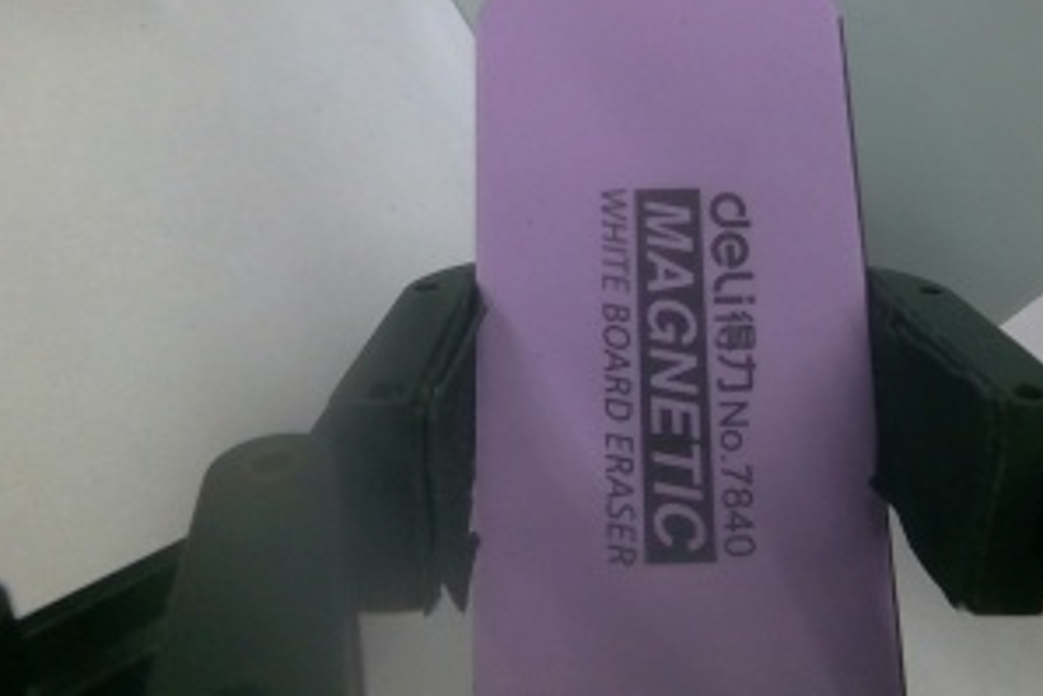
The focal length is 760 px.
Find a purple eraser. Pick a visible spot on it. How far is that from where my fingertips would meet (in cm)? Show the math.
Where the fingertips would meet: at (660, 334), depth ~ 11.2 cm
Purple eraser: at (680, 575), depth ~ 7.8 cm
Forward = object depth - fingertip depth = 7.8 - 11.2 = -3.4 cm
Right of the fingertips ~ -0.1 cm
Down from the fingertips ~ 2.2 cm
Straight-line distance = sqrt(forward**2 + right**2 + down**2) = sqrt((-3.4)**2 + (-0.1)**2 + 2.2**2) = 4.1 cm
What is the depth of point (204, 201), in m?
0.202
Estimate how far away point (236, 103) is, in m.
0.221
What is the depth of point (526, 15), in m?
0.090
